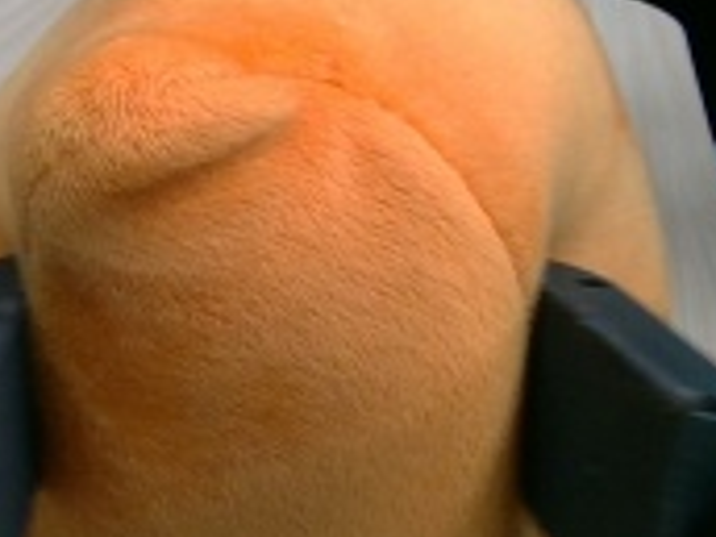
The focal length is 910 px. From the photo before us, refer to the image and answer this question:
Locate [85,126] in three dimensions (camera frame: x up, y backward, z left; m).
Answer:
(0.012, -0.076, 0.024)

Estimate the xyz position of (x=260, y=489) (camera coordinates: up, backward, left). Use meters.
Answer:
(-0.020, -0.082, 0.009)

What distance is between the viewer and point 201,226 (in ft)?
0.253

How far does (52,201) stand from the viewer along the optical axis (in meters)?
0.078

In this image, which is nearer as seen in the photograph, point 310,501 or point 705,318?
point 310,501

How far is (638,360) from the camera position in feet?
0.268

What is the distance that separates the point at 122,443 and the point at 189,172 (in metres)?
0.026

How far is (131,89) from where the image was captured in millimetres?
77

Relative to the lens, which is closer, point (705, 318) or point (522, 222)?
point (522, 222)

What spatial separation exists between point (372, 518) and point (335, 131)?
3.6cm

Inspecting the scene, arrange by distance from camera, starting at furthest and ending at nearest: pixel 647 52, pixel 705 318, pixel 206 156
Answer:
pixel 647 52 → pixel 705 318 → pixel 206 156

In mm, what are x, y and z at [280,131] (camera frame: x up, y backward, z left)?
(12, -79, 7)

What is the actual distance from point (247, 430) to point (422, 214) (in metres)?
0.025

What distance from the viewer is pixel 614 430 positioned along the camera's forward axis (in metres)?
0.084

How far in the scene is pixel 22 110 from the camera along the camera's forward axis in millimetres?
83

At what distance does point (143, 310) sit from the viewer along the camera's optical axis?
7.8 cm

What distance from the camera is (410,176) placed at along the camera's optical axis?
82 millimetres

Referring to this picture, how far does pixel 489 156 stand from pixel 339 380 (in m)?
0.026

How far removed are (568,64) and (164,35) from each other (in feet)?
0.145

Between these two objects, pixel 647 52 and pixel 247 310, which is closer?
pixel 247 310

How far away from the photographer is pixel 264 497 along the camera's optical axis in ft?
0.270

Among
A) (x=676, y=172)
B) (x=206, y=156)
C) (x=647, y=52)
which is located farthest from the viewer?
(x=647, y=52)
